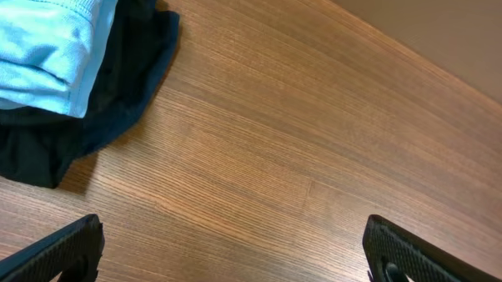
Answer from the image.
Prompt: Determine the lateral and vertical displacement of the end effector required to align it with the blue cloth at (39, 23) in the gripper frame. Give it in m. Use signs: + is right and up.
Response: [-0.121, 0.060]

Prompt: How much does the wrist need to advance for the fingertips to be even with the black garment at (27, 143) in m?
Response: 0.109

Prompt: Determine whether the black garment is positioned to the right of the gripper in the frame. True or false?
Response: False.

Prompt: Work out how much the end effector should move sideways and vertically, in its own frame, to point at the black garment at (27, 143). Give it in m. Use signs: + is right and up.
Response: [-0.159, -0.026]

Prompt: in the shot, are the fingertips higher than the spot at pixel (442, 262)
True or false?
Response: True.

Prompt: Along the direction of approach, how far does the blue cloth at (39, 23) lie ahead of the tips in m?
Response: 0.107

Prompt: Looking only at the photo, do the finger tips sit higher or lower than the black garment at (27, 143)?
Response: Lower.

